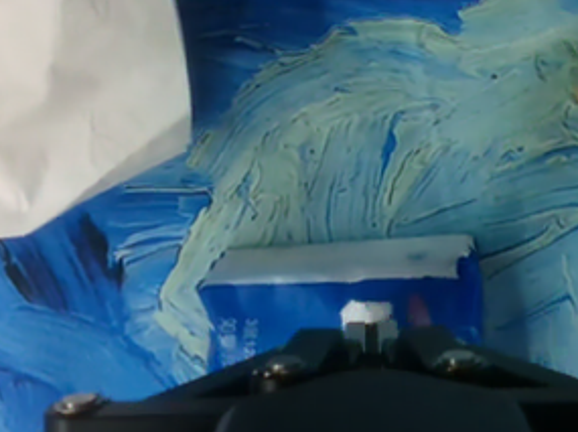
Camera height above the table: 32.5 cm
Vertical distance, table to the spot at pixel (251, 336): 4.5 cm
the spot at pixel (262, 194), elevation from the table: 0.0 cm
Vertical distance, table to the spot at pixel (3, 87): 6.3 cm
